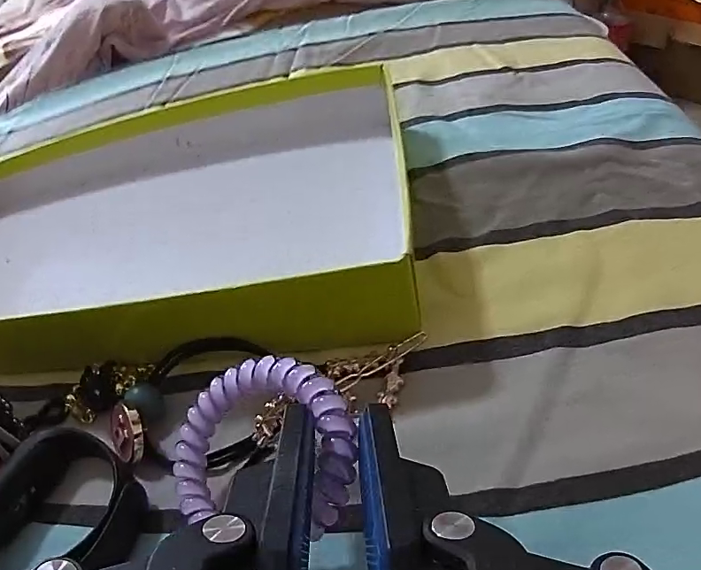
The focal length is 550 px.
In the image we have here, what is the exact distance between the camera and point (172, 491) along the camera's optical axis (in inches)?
5.79

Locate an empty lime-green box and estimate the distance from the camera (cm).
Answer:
[157,319], 16.5 cm

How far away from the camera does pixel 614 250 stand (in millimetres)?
183

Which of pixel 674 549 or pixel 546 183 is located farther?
pixel 546 183

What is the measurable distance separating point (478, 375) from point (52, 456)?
0.138 metres

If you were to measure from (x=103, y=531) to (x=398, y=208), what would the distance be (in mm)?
163

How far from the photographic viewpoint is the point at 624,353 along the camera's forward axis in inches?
6.00

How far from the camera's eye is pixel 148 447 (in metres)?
0.158

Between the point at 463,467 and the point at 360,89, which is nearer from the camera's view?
the point at 463,467

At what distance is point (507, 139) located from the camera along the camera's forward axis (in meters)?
0.246

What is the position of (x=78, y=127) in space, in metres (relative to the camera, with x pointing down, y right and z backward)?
(-0.128, -0.219, -0.389)

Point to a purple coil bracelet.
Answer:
[246, 427]

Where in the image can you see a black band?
(52,496)

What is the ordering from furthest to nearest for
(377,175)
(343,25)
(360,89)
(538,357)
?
(343,25)
(360,89)
(377,175)
(538,357)

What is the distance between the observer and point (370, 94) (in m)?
0.266

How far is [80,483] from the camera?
15.3 cm

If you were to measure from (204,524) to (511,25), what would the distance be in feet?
1.302

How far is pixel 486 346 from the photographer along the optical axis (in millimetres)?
166

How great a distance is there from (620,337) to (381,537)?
4.64 inches

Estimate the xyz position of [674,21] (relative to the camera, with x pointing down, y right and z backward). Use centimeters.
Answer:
(-65.6, 81.9, -107.2)
